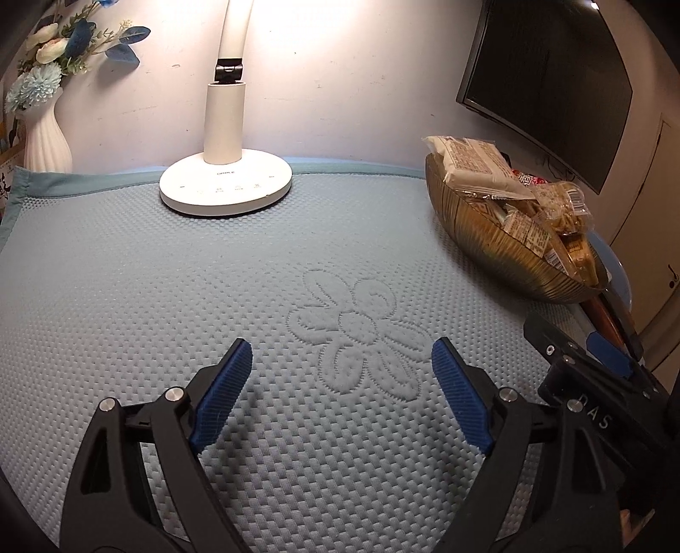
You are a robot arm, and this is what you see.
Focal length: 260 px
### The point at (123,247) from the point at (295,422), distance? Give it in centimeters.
The direct distance between the point at (123,247) and the point at (295,422) works out to 20.3 cm.

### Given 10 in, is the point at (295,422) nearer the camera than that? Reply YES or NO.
YES

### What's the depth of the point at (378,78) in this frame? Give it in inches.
Looking through the camera, the point at (378,78) is about 13.0 in away.

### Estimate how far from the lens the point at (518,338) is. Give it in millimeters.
The depth of the point at (518,338) is 190 mm.

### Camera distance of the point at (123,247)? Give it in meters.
The camera sees the point at (123,247) at a depth of 0.173 m.

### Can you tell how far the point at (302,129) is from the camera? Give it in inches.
The depth of the point at (302,129) is 14.2 in.

